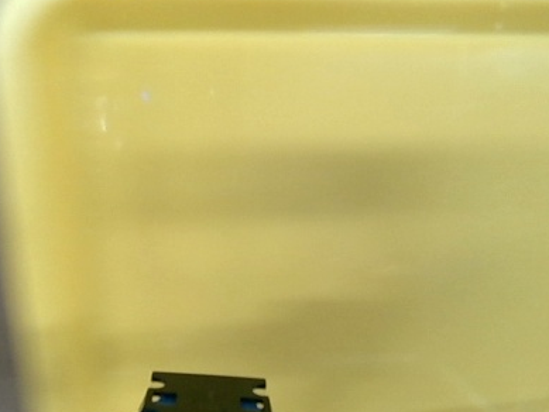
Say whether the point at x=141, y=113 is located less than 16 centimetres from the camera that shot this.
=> No.
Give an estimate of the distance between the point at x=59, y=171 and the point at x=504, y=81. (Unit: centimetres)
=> Around 20 centimetres.
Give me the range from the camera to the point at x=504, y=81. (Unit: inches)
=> Around 10 inches.
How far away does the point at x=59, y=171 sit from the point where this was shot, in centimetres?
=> Around 22 centimetres.
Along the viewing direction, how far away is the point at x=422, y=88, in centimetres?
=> Around 25 centimetres.
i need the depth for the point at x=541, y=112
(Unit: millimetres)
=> Around 266 millimetres.
